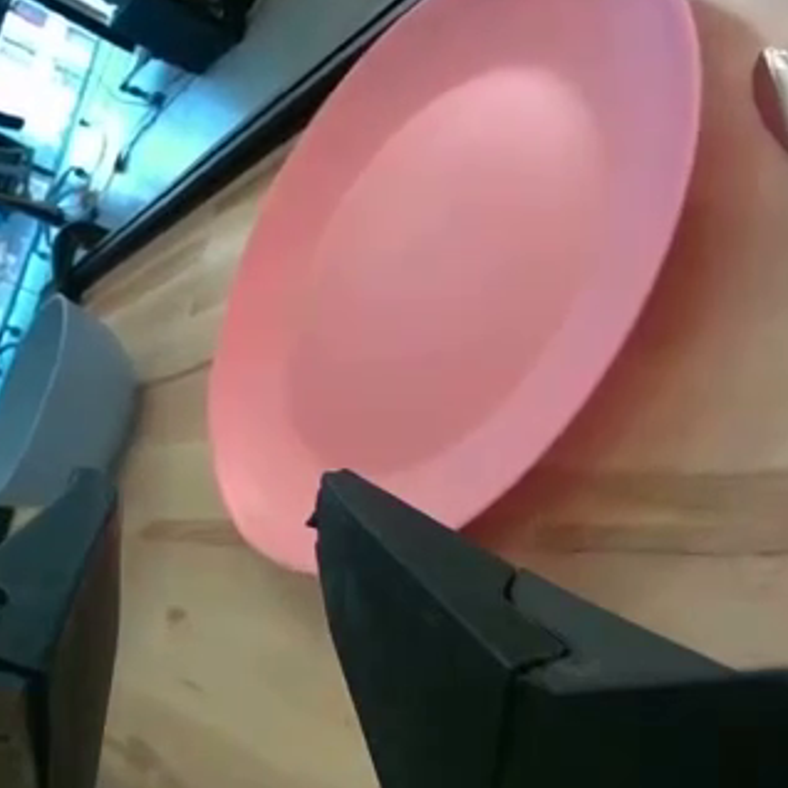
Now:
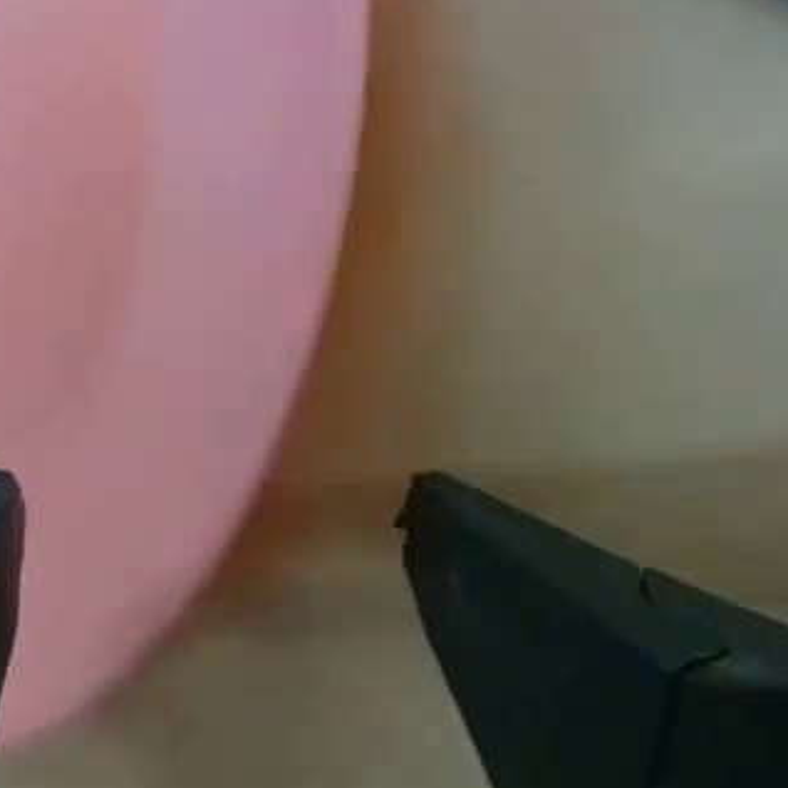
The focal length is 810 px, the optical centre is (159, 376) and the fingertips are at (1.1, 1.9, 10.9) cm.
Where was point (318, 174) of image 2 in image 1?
[634, 292]
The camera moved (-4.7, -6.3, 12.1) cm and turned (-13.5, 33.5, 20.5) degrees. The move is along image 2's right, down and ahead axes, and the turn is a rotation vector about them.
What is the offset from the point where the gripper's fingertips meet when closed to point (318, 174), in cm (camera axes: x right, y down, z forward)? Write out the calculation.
In image 1: (634, 292)
Lens distortion: small
Without the rotation = (634, 292) rotated by (13.5, -33.5, -20.5) degrees = (47, 42)
Disparity in x = 47 − 318 = -271 px
Pixels from centre = 47 − 159 = -112 px
Depth = (focal length × move right − pixels from centre × move ahead) / disparity = (810 × (-4.7) − (-112) × 12.1) / (-271) = (-3807 − (-1355.2)) / (-271) = -2451.8 / (-271) = 9.0 cm
Right of the camera = (x − centre x) × depth / focal length = (318 − 159) × 9.0 / 810 = 1.8 cm
Down from the camera = (y − centre y) × depth / focal length = (174 − 376) × 9.0 / 810 = -2.2 cm
Offset = (right, down, depth) − fingertips = (1.8, -2.2, 9.0) − (1.1, 1.9, 10.9) = (0.7, -4.1, -1.9) cm
Between the fingers? no
